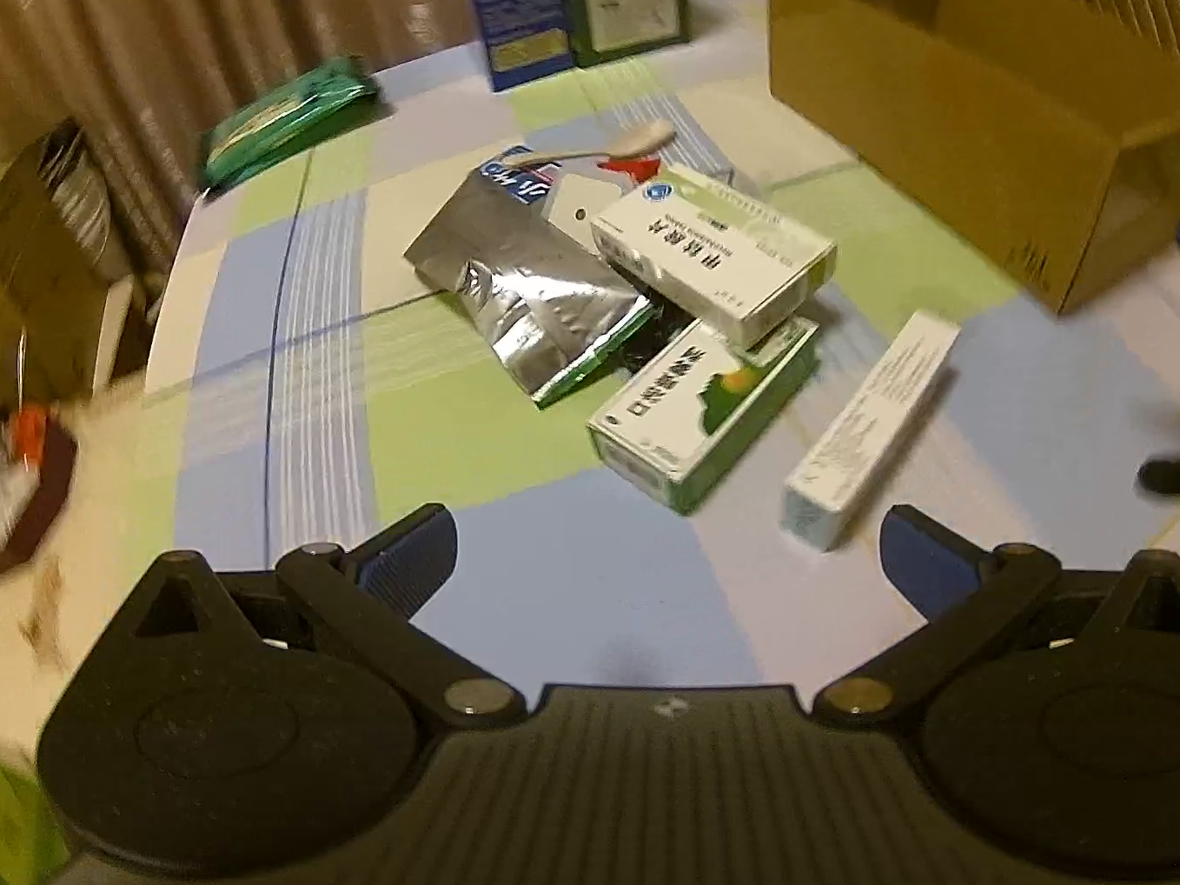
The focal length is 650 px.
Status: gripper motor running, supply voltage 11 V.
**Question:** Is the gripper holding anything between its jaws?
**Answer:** No, nothing

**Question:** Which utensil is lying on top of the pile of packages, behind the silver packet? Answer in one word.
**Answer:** Spoon

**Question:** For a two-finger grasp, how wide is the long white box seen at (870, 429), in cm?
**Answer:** ~3.1 cm

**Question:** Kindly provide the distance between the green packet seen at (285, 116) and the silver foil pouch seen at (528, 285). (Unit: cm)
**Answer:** ~44.3 cm

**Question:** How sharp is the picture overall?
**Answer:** The picture is somewhat soft and blurry.

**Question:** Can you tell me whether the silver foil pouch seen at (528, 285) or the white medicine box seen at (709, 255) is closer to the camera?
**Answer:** The white medicine box

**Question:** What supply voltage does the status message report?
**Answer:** The reported supply voltage is 11 V.

